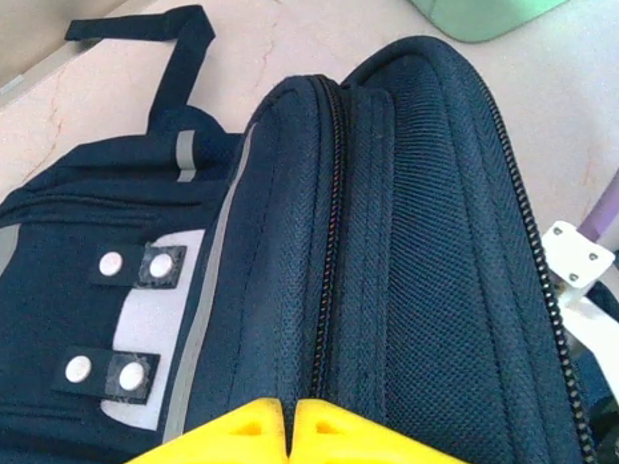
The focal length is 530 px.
Prompt: Which is at less depth: the surface at (554, 423) or the surface at (296, 263)?
Response: the surface at (554, 423)

Prompt: Guess how far the surface at (429, 130) is from the lens. A rough figure will do.
Response: 0.12 meters

Prompt: Which one is closer to the lens, the surface at (226, 454) or the surface at (43, 149), in this image?
Response: the surface at (226, 454)

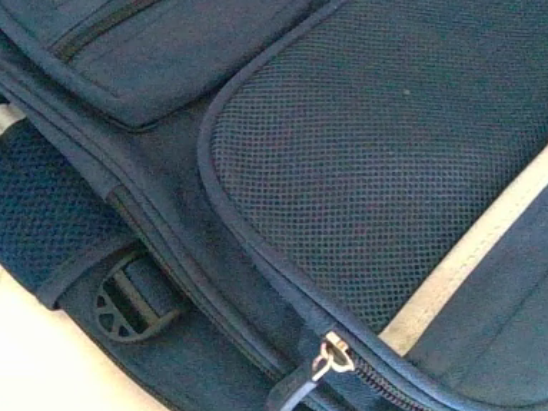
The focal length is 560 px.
Prompt: Which is at less depth: the surface at (295, 288) or the surface at (37, 348)?
Response: the surface at (295, 288)

Prompt: Guess how far the surface at (321, 381) is from the lens. A rough figure will do.
Response: 0.19 meters

Prompt: Which one is closer to the lens, the surface at (30, 274) or the surface at (243, 202), in this image?
Response: the surface at (243, 202)

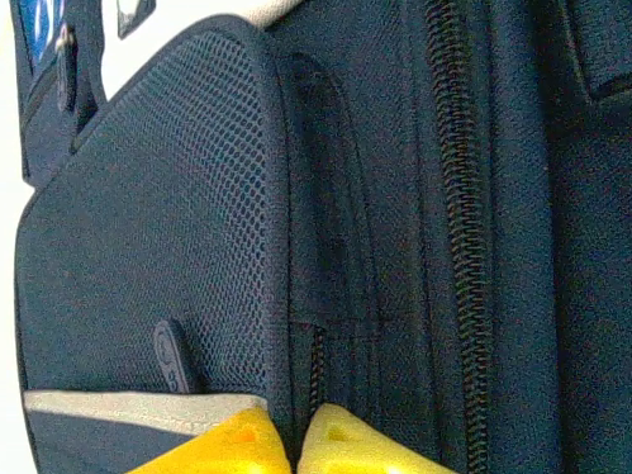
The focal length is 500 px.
Prompt: Guess how far the surface at (433, 281) is from the lens. A rough figure will do.
Response: 0.11 meters

Prompt: Which one is closer to the lens, the surface at (82, 344) or the surface at (359, 322), in this image?
Response: the surface at (359, 322)

